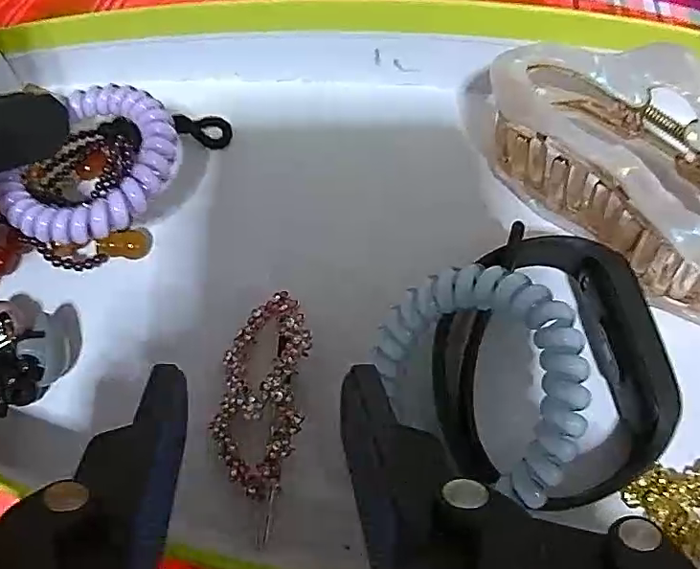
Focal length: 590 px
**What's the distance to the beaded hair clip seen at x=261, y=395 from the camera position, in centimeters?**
14.3 centimeters.

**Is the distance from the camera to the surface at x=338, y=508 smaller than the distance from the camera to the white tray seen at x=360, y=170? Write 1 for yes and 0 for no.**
1

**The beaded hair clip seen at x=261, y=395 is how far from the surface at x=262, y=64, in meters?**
Looks like 0.111 meters.

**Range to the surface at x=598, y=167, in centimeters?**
12.6 centimeters from the camera.

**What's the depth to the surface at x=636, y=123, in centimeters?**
It's about 12.9 centimeters away.

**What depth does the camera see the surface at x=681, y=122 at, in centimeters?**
Depth: 12.5 centimeters.

